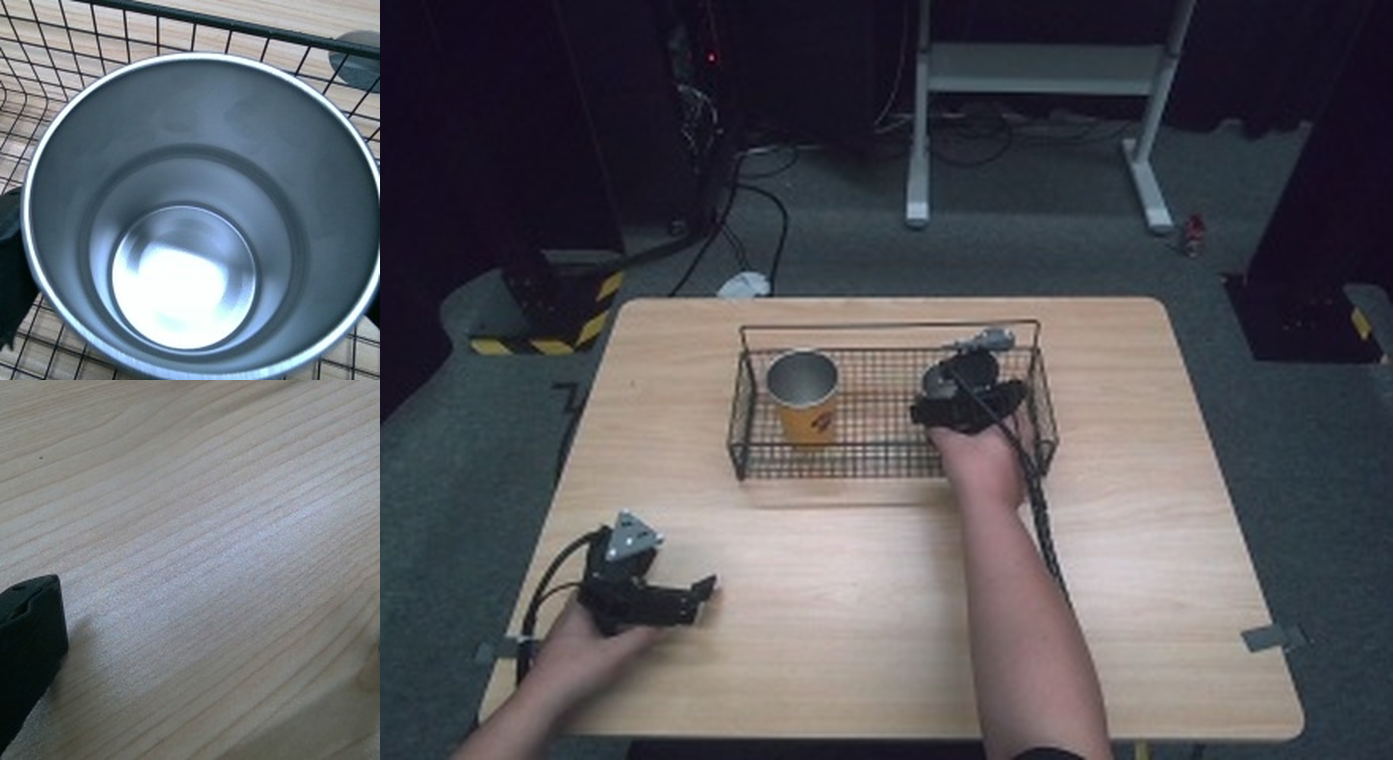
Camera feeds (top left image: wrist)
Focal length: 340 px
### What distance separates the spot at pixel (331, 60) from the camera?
21.3 centimetres

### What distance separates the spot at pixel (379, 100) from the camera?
20.2 centimetres

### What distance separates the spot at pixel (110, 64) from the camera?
20.3 centimetres

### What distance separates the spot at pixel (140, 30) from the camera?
21.5 centimetres

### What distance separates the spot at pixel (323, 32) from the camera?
22.1 centimetres

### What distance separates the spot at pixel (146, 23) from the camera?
21.7 centimetres

